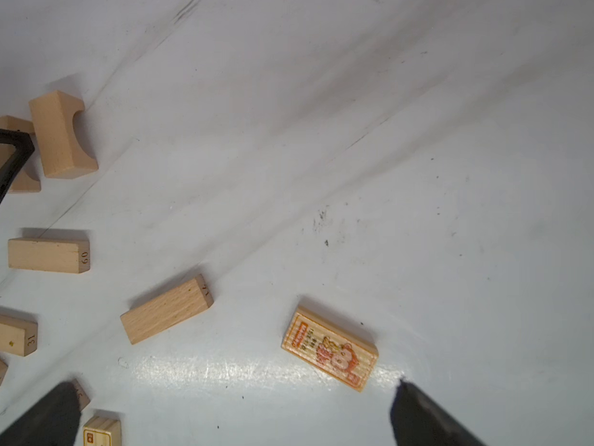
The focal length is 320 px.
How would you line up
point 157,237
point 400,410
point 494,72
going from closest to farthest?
1. point 400,410
2. point 494,72
3. point 157,237

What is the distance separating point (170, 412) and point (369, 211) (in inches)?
8.81

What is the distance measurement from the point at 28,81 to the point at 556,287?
16.84 inches

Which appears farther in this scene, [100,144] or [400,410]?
[100,144]

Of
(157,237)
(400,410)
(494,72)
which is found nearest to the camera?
(400,410)

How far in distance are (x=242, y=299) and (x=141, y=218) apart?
104 mm

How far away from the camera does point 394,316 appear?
0.24 metres

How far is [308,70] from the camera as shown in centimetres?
23.6

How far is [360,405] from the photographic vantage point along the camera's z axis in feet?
0.82

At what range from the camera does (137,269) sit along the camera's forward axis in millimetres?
254

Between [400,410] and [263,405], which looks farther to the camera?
[263,405]

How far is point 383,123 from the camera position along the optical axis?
0.24 metres

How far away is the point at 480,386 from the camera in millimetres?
244

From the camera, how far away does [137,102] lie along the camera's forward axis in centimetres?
24.3

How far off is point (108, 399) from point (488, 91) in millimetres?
367

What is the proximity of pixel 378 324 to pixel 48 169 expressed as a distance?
0.896ft

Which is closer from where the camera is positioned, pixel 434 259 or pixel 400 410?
pixel 400 410

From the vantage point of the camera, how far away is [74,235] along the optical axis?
0.838 feet

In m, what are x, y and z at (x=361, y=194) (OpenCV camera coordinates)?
(0.042, -0.019, 0.240)

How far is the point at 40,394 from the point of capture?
26.8 cm

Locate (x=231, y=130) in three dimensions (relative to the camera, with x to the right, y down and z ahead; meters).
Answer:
(-0.052, -0.066, 0.241)

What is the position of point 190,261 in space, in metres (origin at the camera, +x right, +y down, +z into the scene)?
(-0.087, 0.029, 0.250)

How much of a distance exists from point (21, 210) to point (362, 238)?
0.30 meters
